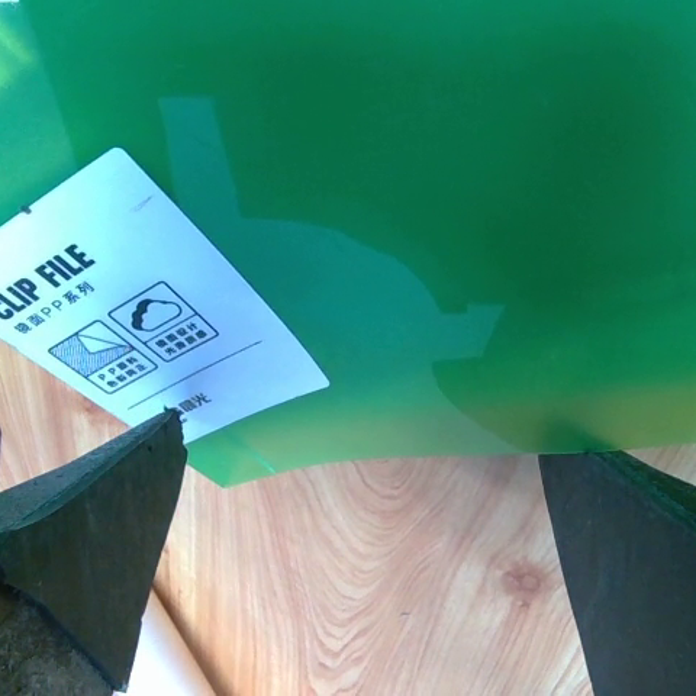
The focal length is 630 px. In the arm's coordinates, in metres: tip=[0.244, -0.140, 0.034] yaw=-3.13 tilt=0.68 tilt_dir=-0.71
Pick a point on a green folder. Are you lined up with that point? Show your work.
Green folder: pixel (589, 216)
Where the gripper would land if it went straight down: (362, 427)
Error right in the picture ≈ 0.045 m
Error up in the picture ≈ 0.059 m
Picture right, in the arm's axes = (cos(yaw), sin(yaw)) = (cos(-3.13), sin(-3.13)) = (-1.000, -0.012)
Picture up, in the arm's axes = (-sin(yaw), cos(yaw)) = (0.012, -1.000)
Move = error right * picture right + error up * picture up = 0.045 * (-1.000, -0.012) + 0.059 * (0.012, -1.000) = (-0.044, -0.060) m
Goal = tip + move = (0.244, -0.140) + (-0.044, -0.060) = (0.200, -0.200) m
Distance to move = sqrt((-0.044)^2 + (-0.060)^2) = 0.074 m
Lined up (within 0.02 m)? 0.074 >= 0.02, so no
